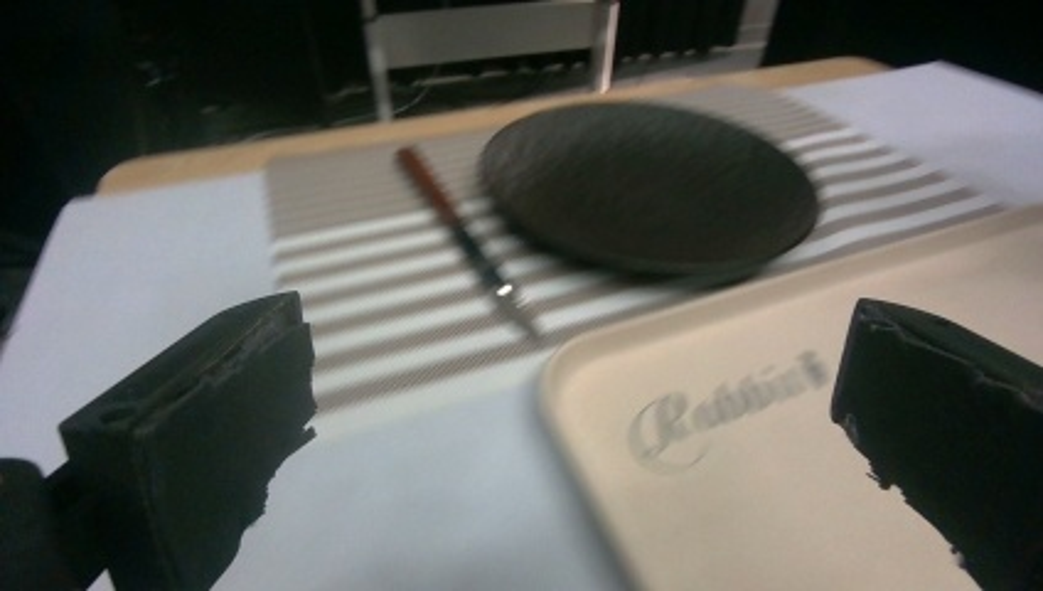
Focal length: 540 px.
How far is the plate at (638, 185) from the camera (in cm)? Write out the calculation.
Physical size ~ 19.9 cm
Edge pixels: (481, 171), (817, 205)
Apparent size = sqrt((817 - 481)**2 + (205 - 171)**2) = 338 px
Depth = focal length * physical size / apparent size = 540 * 19.9 / 338 = 31.8 cm
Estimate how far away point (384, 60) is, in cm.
160.9
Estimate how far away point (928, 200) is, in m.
0.36
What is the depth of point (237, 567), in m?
0.17
